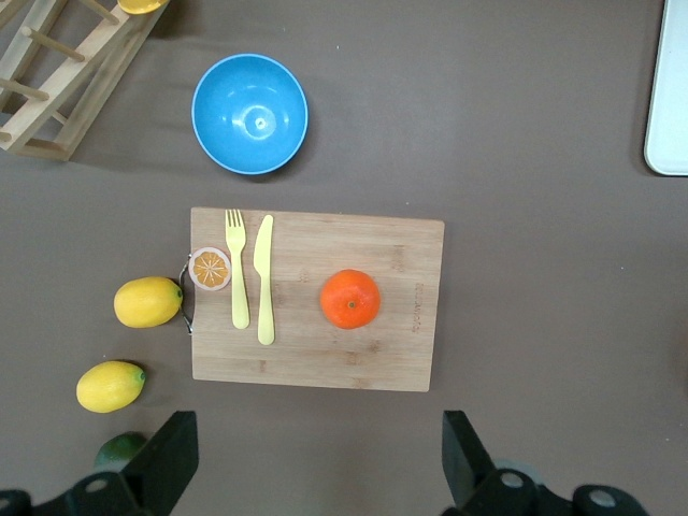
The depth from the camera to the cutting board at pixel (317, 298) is 0.556 m.
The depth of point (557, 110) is 0.530 m.
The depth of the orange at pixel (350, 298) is 0.495 m.
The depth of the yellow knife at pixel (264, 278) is 0.549 m.
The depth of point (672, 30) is 0.514 m.
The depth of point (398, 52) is 0.518 m.
